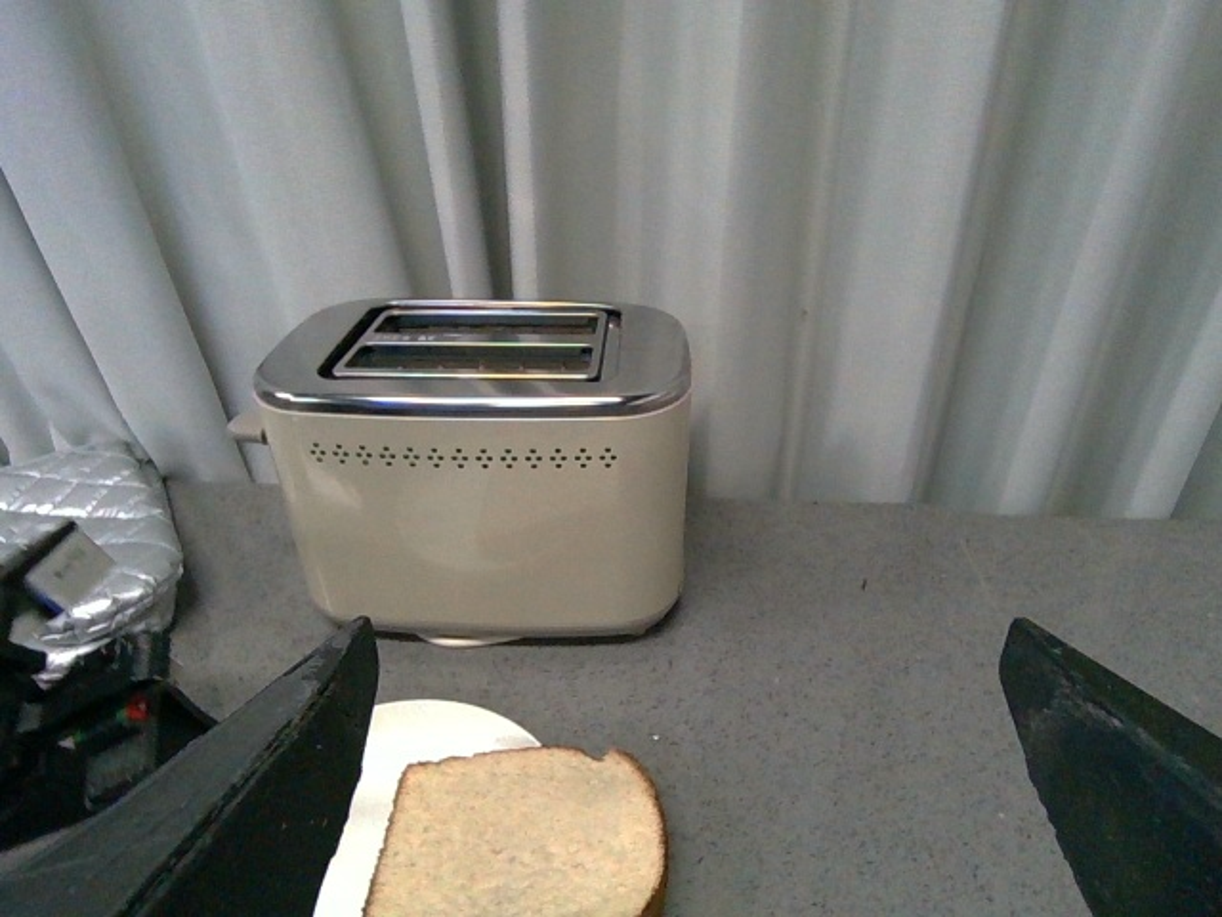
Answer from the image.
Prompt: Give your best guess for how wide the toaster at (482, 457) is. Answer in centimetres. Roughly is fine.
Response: About 23 cm

